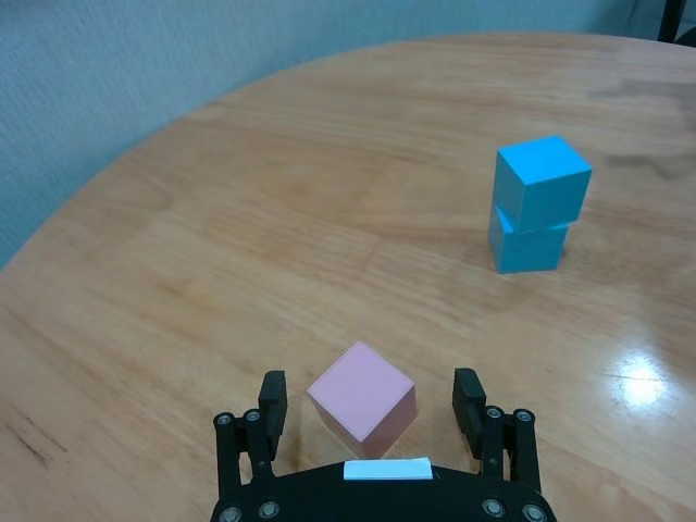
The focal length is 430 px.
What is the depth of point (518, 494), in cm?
9.9
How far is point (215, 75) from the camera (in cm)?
43.1
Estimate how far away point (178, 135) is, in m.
0.398
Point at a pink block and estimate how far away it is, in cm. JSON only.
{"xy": [363, 397], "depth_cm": 16.0}
